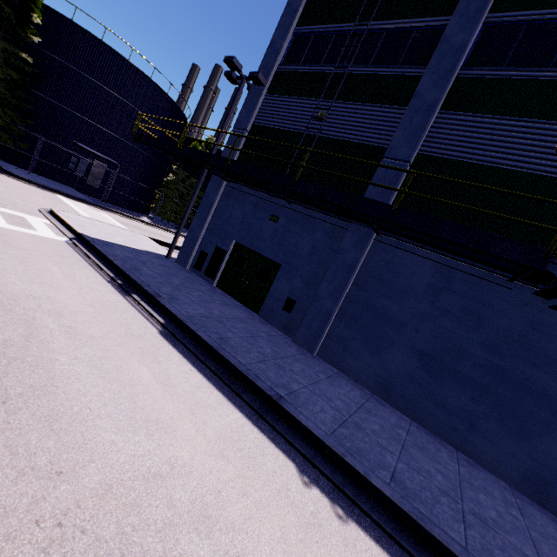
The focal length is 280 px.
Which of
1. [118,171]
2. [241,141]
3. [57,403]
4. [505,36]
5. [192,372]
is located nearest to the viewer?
[57,403]

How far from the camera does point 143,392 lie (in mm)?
4773

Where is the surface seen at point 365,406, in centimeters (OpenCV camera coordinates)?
(242, 358, 777)

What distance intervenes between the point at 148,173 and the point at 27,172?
10.7 meters

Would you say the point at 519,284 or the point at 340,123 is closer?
the point at 519,284

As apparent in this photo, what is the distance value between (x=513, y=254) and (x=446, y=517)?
4.93 metres

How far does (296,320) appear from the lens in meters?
10.9

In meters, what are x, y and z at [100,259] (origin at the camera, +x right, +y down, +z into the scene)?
(-6.50, -0.68, 10.17)

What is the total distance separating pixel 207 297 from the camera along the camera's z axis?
11094 millimetres

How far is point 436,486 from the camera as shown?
5.56 m

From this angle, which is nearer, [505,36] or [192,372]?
[192,372]

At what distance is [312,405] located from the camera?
649cm

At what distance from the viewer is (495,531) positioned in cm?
505

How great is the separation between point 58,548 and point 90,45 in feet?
105

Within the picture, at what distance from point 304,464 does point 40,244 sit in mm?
10213

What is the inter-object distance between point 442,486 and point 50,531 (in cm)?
658

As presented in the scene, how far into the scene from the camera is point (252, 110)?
13484 millimetres

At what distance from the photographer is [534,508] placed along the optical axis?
259 inches

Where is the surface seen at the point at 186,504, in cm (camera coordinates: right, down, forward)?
(-109, 268, 331)

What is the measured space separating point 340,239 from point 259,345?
194 inches

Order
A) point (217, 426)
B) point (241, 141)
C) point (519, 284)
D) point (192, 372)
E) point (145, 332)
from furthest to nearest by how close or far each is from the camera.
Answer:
1. point (241, 141)
2. point (519, 284)
3. point (145, 332)
4. point (192, 372)
5. point (217, 426)

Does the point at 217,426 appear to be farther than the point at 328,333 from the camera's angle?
No

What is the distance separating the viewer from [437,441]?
304 inches
